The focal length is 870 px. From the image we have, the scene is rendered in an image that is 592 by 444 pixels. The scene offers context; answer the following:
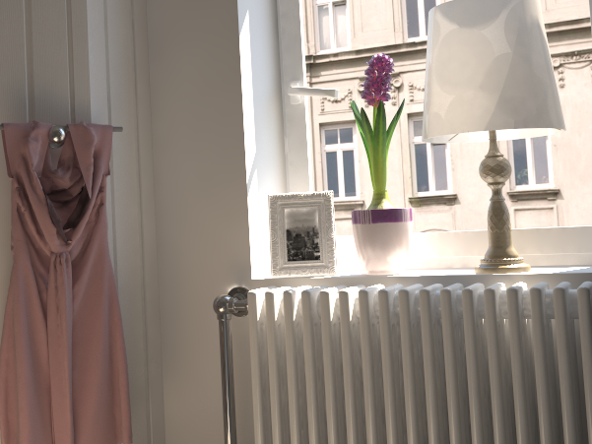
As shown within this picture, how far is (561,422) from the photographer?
2026mm

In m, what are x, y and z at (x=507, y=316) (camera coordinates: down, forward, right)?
(0.20, 1.95, 0.46)

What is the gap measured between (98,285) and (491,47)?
110 centimetres

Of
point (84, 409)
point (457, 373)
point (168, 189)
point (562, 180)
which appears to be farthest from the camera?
point (168, 189)

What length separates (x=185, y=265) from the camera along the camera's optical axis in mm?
2396

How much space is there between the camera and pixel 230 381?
7.33ft

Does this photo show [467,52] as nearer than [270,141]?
Yes

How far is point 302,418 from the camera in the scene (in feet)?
7.01

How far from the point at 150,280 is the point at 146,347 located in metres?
0.18

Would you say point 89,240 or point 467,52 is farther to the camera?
point 89,240

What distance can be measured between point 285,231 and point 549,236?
675 mm

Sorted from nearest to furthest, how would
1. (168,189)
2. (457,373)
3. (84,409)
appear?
1. (457,373)
2. (84,409)
3. (168,189)

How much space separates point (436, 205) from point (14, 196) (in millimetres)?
1104

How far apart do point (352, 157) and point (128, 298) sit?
74 centimetres

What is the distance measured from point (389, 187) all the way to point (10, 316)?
1.06 metres

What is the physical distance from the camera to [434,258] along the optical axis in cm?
240

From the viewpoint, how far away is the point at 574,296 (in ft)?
6.20

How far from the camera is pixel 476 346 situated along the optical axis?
1.93 meters

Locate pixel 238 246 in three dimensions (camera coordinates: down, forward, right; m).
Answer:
(0.06, 2.33, -0.15)

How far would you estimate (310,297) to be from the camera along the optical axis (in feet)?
6.84

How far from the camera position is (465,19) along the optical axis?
2031mm

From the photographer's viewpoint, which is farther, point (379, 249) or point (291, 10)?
point (291, 10)

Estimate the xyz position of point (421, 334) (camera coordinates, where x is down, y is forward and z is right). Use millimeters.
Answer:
(259, 2066, 289)
